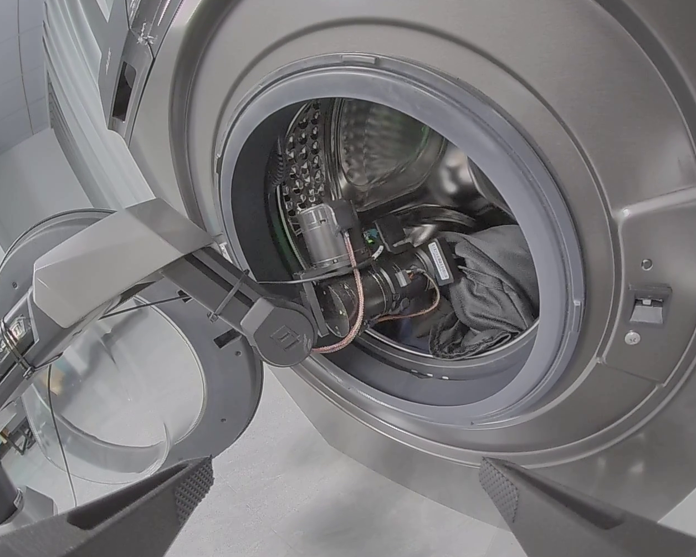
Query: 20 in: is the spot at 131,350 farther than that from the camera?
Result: No
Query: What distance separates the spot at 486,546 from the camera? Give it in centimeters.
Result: 31.7 cm
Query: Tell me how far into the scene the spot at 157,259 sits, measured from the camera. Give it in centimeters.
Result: 19.1 cm
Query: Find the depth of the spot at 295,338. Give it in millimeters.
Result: 246 mm
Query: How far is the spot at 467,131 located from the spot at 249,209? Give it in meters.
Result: 0.231 m
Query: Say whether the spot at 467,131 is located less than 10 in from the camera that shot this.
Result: Yes
